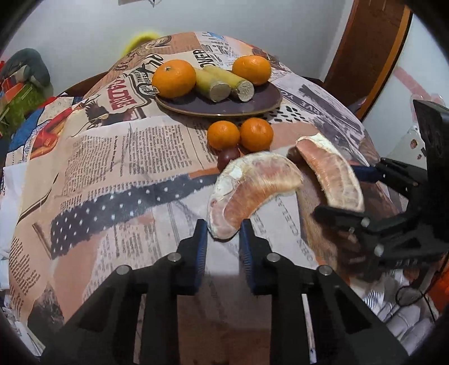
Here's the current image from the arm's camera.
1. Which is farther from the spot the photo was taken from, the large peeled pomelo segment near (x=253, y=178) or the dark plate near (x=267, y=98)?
The dark plate
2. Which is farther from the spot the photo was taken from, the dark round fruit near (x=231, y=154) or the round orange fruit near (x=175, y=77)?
The round orange fruit
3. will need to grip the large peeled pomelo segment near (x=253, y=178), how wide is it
4.3 cm
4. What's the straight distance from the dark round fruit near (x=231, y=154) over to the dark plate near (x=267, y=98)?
14.5 cm
